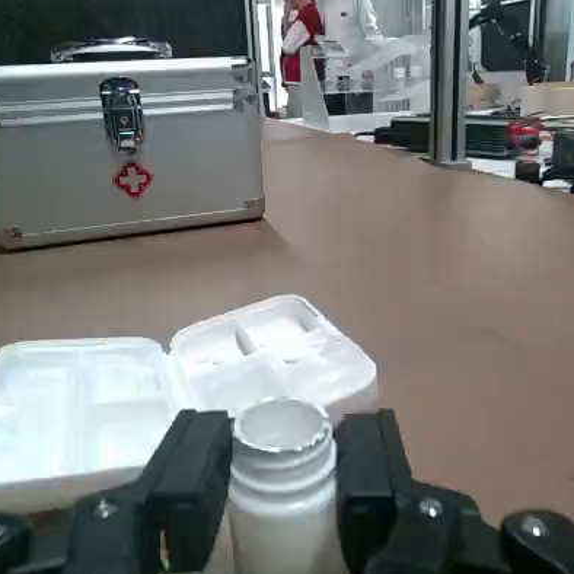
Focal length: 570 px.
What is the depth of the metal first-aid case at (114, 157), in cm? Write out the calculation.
Real size ≈ 15.4 cm
Edge pixels: (106, 61), (122, 234)
Apparent size = √((122 − 106)² + (234 − 61)²) = 174 px
Depth = focal length × real size ÷ apparent size = 570 × 15.4 ÷ 174 = 50.4 cm
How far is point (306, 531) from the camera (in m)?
0.132
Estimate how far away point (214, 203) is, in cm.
55.0
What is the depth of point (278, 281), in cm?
40.9
